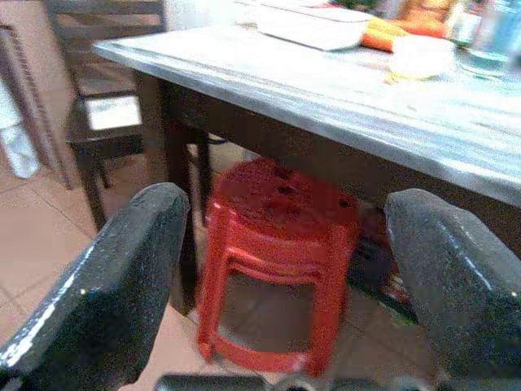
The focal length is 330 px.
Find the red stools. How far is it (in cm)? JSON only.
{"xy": [278, 244], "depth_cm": 56.9}
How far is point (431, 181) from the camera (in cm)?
31.4
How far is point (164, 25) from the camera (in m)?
1.137
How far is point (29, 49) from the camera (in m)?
1.016
